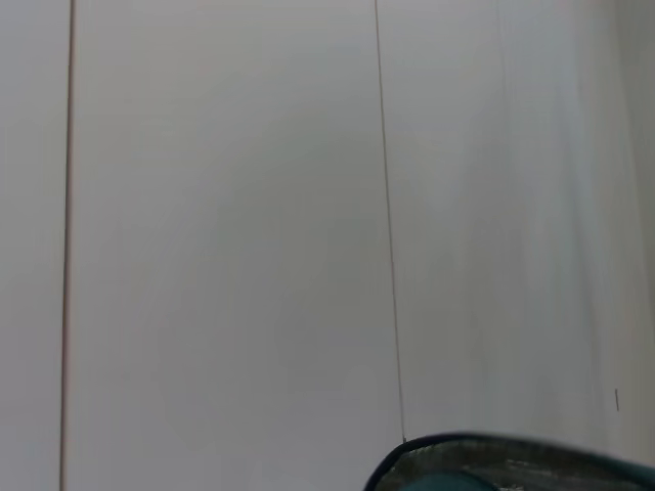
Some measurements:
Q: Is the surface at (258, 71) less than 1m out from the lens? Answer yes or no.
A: Yes.
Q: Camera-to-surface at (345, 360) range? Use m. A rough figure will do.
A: 0.61m.
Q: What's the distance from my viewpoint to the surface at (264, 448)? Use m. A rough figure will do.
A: 0.51m.
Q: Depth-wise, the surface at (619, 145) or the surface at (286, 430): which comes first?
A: The surface at (286, 430).
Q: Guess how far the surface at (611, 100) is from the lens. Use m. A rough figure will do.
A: 1.50m.
